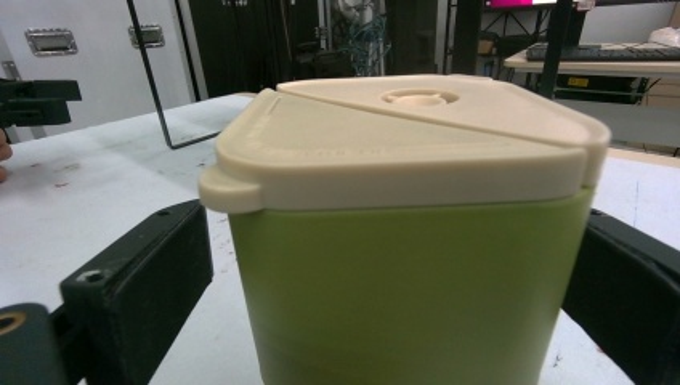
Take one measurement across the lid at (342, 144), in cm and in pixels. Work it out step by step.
Actual size ≈ 4.3 cm
Edge pixels: (217, 149), (531, 138)
Apparent size = √((531 - 217)² + (149 - 138)²) = 314 px
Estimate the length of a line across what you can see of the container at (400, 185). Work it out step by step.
Actual size ≈ 4.7 cm
Edge pixels: (231, 230), (582, 230)
Apparent size = 582 - 231 = 351 px
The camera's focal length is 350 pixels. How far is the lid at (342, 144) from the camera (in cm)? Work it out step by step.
Depth = focal length × actual size / apparent size = 350 × 4.3 / 314 = 4.8 cm
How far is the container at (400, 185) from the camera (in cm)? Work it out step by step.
Depth = focal length × actual size / apparent size = 350 × 4.7 / 351 = 4.7 cm
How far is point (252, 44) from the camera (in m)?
2.065
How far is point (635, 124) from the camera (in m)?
1.315
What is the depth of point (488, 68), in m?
2.723
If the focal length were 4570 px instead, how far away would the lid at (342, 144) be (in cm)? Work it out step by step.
Depth = focal length × actual size / apparent size = 4570 × 4.3 / 314 = 62.6 cm
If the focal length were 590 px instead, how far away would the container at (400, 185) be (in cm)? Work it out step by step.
Depth = focal length × actual size / apparent size = 590 × 4.7 / 351 = 7.9 cm
